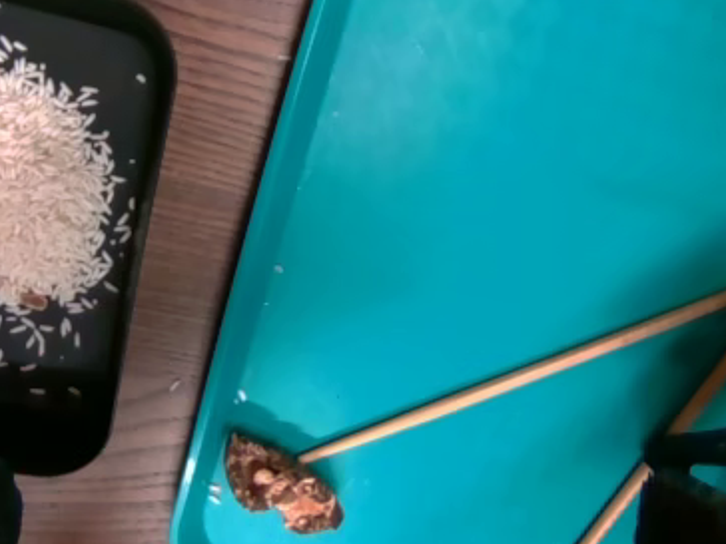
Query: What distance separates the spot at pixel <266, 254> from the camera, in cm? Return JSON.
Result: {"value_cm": 28.3}
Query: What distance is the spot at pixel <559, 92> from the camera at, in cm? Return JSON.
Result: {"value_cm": 29.2}
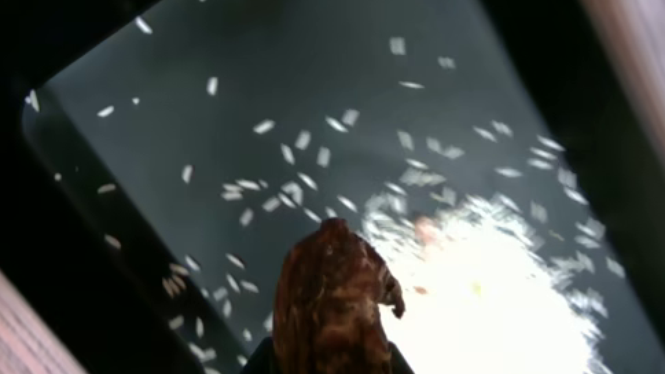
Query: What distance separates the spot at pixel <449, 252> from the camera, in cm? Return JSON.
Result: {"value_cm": 17.3}
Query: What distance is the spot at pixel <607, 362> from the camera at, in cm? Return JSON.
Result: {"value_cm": 18.6}
